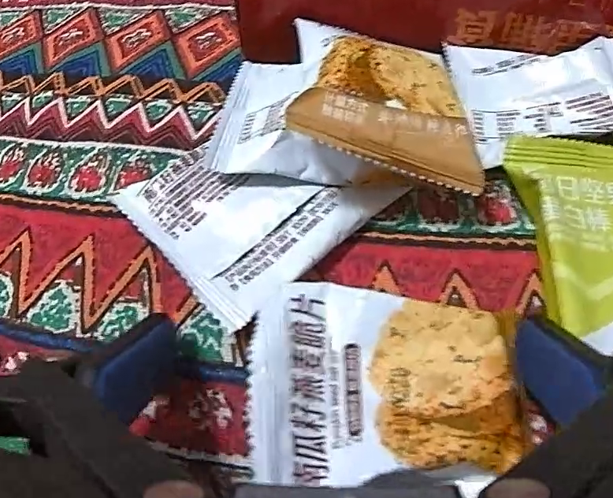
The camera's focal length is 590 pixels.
1. Answer this for the image: the white cracker packet near (389, 387) closer to the camera than pixel (463, 9)? Write 1 for yes and 0 for no.
1
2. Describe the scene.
Several white snack packets, some showing pictures of crackers, lie on a brightly patterned cloth with zigzags and diamonds. A green packet is at the right and a dark red object with lettering is at the top. Two gripper jaws with blue pads sit on either side of the nearest packet.
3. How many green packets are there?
There is one green packet.
4. How far off is pixel (328, 193) from whoever took this picture in cm? Leave out the unit.
18
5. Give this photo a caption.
A gripper reaches around a packaged snack on a colorful patterned cloth.
